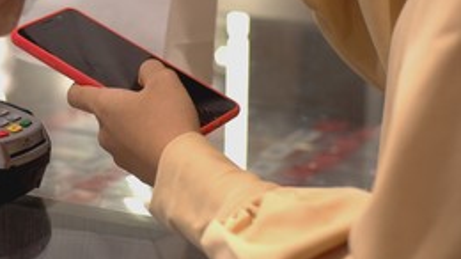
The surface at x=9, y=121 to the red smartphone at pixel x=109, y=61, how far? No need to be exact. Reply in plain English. Roughly 8 centimeters.
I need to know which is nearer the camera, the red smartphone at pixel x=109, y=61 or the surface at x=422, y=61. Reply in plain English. The surface at x=422, y=61 is the nearer one.
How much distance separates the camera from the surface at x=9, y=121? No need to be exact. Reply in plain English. It's about 137 centimeters away.
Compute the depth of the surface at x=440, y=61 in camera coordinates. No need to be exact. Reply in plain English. The surface at x=440, y=61 sits about 109 centimeters away.
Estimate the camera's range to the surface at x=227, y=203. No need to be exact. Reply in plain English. About 117 centimeters from the camera.
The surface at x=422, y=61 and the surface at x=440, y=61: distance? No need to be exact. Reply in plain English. About 1 centimeter apart.
